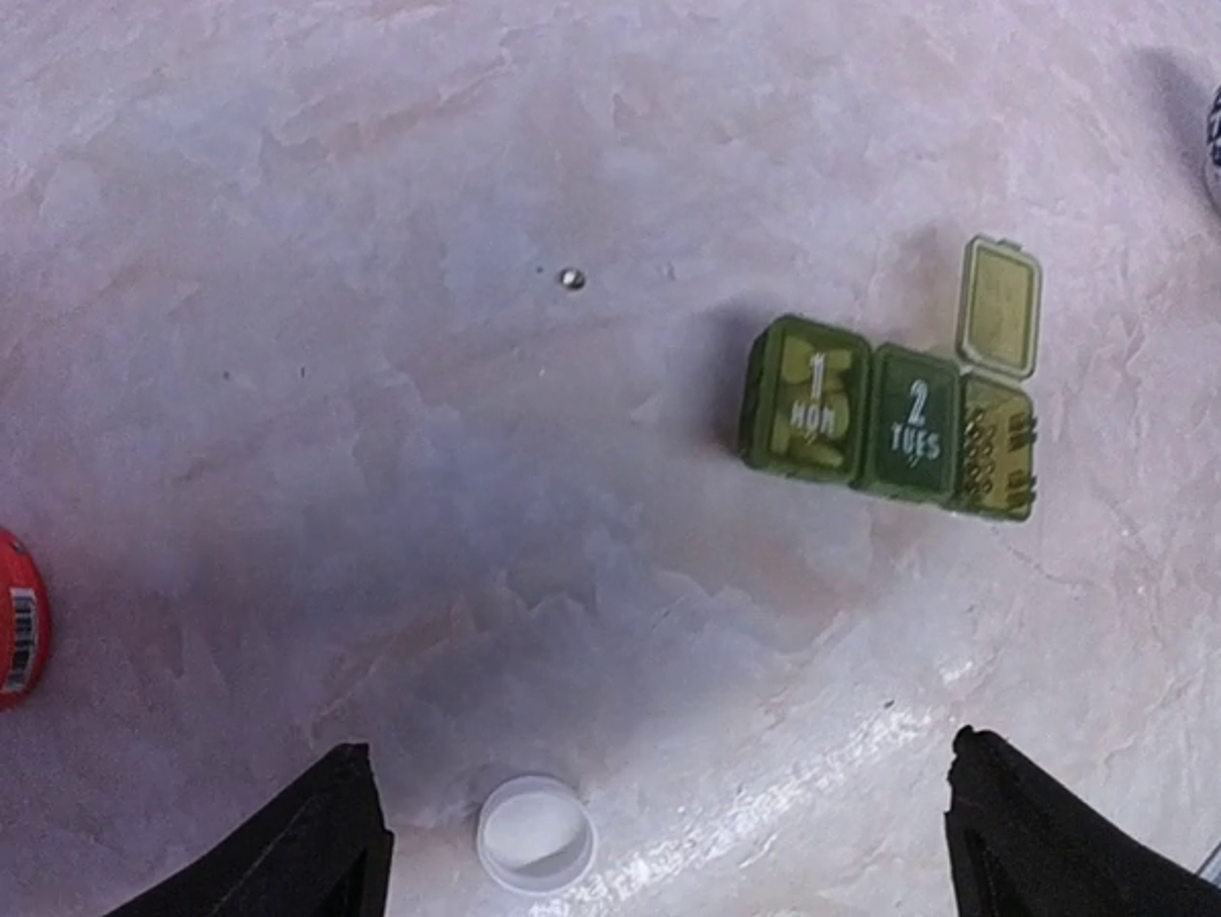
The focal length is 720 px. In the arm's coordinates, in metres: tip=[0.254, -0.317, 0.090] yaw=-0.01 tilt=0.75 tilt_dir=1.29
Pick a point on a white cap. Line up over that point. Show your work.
White cap: pixel (538, 840)
Going straight down, the gripper lands at: (587, 714)
Gap right in the picture ≈ -0.013 m
Gap up in the picture ≈ -0.033 m
Picture right, in the arm's axes = (cos(yaw), sin(yaw)) = (cos(-0.01), sin(-0.01)) = (1.000, -0.010)
Picture up, in the arm's axes = (-sin(yaw), cos(yaw)) = (0.010, 1.000)
Move = gap right × picture right + gap up × picture up = -0.013 × (1.000, -0.010) + (-0.033) × (0.010, 1.000) = (-0.013, -0.033) m
Goal = tip + move = (0.254, -0.317) + (-0.013, -0.033) = (0.241, -0.350) m
Length of the move = √((-0.013)² + (-0.033)²) = 0.035 m
Lined up before the move (within 0.02 m)? 0.035 ≥ 0.02, so no
